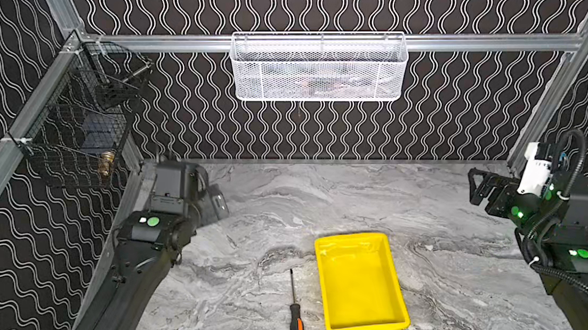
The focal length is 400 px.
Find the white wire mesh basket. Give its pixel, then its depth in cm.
(331, 67), 61.6 cm
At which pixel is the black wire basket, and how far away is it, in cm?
(78, 134), 95.8 cm
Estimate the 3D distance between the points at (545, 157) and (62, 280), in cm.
101.1
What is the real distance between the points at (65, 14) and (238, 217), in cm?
61.5
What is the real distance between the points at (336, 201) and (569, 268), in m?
0.671
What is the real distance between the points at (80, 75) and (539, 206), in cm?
104.4
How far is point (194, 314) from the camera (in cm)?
92.3
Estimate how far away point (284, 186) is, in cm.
118.7
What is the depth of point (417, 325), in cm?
91.1
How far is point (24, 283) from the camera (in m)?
0.782
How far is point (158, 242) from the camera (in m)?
0.524
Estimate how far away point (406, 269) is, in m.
0.998
